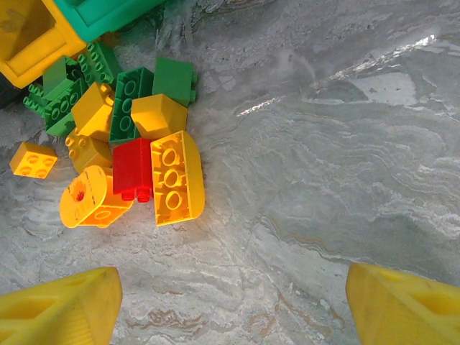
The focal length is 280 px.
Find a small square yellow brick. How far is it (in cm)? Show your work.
Location: (32, 161)
Edge pixels: (29, 176), (37, 144)
Apparent size = √((37 - 29)² + (176 - 144)²) = 33 px
Physical size ≈ 3.5 cm
Distance = focal length · physical size / apparent size = 280 · 3.5 / 33 = 29.7 cm
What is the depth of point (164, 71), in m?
0.216
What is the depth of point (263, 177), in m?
0.190
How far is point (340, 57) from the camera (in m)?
0.179
